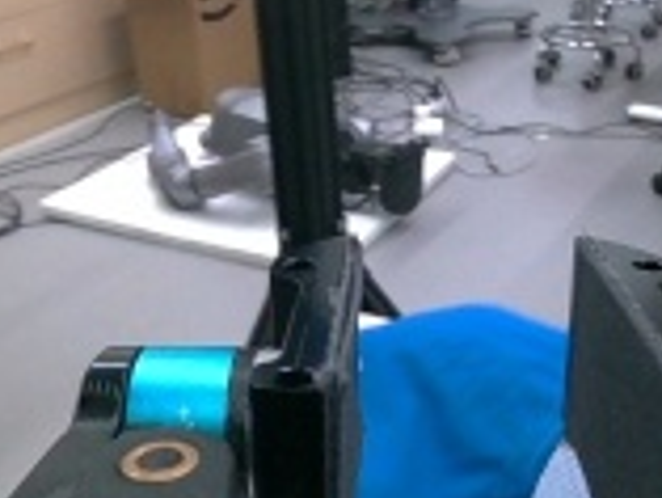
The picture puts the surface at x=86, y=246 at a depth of 224 cm.
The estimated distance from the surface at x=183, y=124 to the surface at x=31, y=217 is 60 cm.
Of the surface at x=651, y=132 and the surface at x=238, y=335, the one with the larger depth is the surface at x=651, y=132.
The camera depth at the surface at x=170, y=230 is 223 cm.
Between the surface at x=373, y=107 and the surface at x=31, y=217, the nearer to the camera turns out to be the surface at x=31, y=217.
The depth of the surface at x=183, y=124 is 282 cm.
